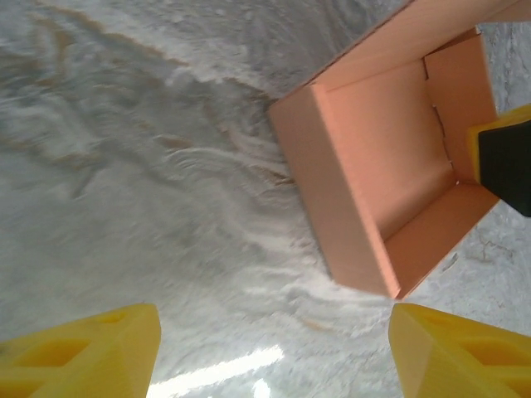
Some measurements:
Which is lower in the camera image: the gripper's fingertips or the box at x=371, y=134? the gripper's fingertips
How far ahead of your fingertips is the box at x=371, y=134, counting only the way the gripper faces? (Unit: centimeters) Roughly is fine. 13
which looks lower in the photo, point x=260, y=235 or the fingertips the fingertips
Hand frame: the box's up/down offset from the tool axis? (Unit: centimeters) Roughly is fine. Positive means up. +2
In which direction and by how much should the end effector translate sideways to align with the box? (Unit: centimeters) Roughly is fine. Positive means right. +6
